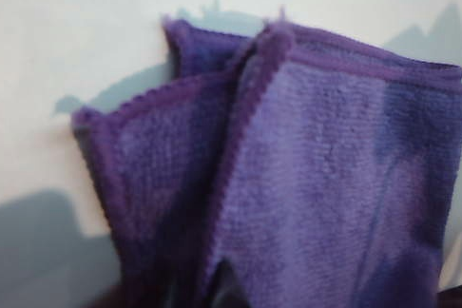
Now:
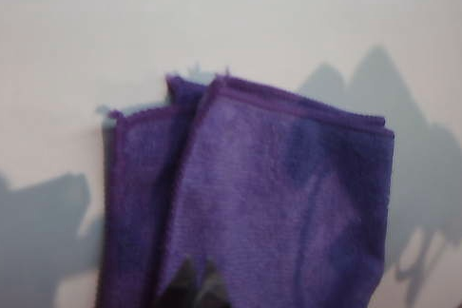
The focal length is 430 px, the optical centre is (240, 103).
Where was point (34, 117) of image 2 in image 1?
[42, 93]
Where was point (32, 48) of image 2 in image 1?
out of view
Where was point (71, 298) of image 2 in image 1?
out of view
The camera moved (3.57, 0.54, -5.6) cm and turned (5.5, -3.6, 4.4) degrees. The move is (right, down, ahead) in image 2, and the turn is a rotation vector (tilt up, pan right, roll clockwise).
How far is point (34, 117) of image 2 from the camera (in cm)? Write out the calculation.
In image 1: (42, 93)
Lens distortion: small
With the camera's turn undone = (42, 93) rotated by (-5.5, 3.6, -4.4) degrees = (75, 148)
Disparity in x = 75 − 34 = 41 px
Pixels from centre = 75 − 240 = -165 px
Depth = (focal length × move right − pixels from centre × move ahead) ÷ disparity = (430 × 3.57 − (-165) × (-5.6)) ÷ 41 = (1535.1 − 924) ÷ 41 = 611.1 ÷ 41 = 14.9 cm
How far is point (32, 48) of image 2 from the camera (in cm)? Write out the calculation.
In image 1: out of view, so can't triangulate
Estimated depth ≈ 15.5 cm
